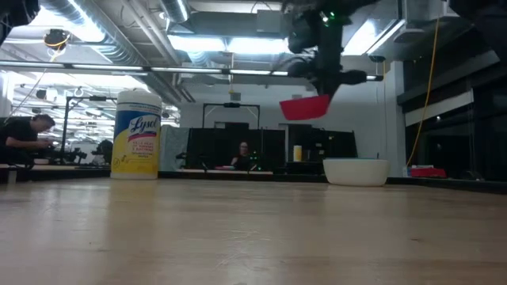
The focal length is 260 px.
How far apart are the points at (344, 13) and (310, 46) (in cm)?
10.1
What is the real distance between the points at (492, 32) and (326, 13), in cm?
31.4
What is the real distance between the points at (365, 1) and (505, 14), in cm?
24.9
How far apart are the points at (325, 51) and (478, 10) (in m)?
0.27
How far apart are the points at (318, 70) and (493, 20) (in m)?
0.30
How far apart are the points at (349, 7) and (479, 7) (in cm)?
24.0
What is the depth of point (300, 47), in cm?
66.1
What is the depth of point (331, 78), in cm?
62.1
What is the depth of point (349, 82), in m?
0.67
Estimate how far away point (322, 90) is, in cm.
60.6
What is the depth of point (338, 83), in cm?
60.5
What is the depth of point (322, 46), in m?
0.60
